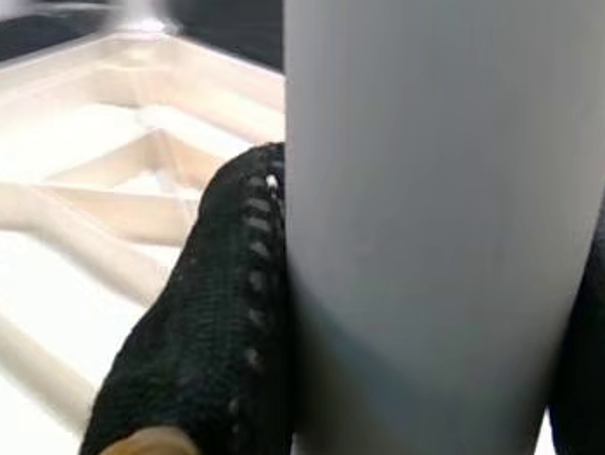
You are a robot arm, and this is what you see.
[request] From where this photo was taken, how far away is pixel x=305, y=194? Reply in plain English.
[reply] About 6 cm.
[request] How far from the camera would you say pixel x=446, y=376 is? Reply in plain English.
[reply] Maybe 7 cm.
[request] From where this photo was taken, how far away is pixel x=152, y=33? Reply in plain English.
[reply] About 59 cm.
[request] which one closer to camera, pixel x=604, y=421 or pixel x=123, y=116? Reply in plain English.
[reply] Pixel x=604, y=421, it seems.
